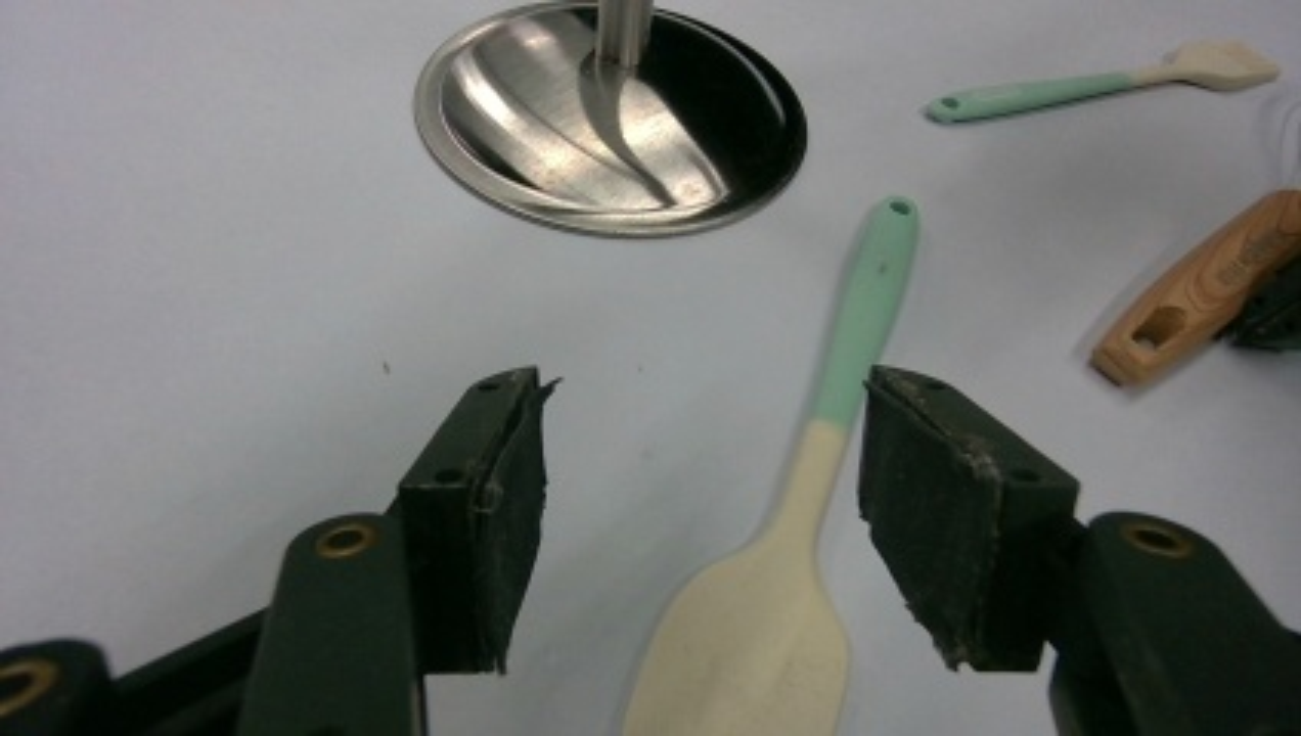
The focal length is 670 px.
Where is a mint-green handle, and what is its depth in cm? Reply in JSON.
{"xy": [882, 262], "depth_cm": 21.2}
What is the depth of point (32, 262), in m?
0.171
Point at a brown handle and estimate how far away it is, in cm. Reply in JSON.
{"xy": [1185, 308], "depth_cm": 20.5}
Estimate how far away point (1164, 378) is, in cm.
20.4
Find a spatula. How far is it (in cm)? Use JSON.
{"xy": [747, 654], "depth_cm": 13.7}
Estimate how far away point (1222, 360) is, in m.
0.212
